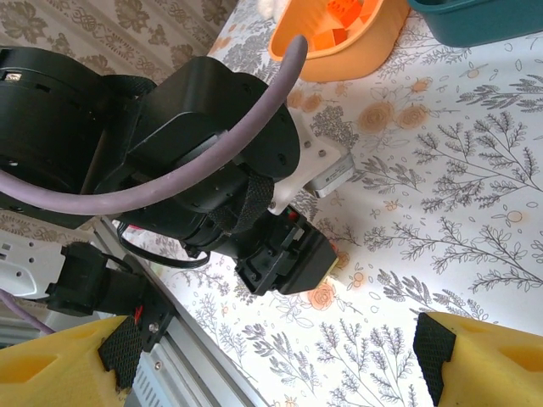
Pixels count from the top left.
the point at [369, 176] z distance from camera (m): 0.34
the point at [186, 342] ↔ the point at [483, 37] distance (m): 0.46
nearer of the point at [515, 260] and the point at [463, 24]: point at [515, 260]
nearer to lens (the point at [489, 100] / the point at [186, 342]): point at [489, 100]
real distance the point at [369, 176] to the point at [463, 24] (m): 0.16
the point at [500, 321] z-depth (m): 0.22
